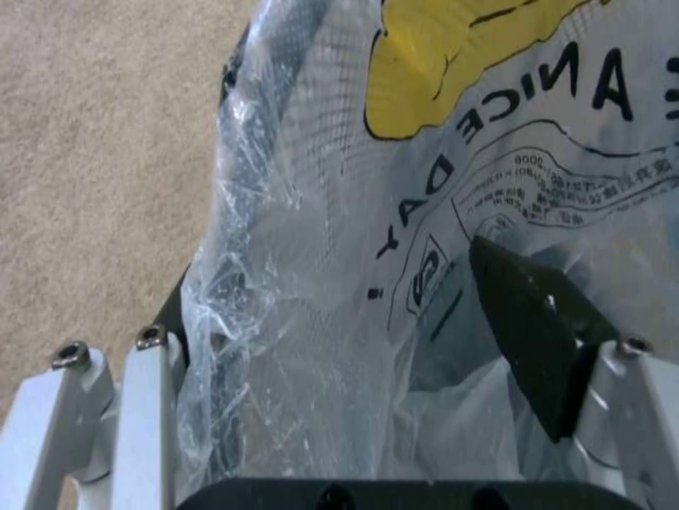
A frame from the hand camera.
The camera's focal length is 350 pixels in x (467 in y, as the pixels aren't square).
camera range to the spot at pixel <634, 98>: 7.7 in
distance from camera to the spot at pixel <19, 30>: 17.1 in
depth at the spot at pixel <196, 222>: 13.8 in
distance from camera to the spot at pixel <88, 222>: 14.0 in
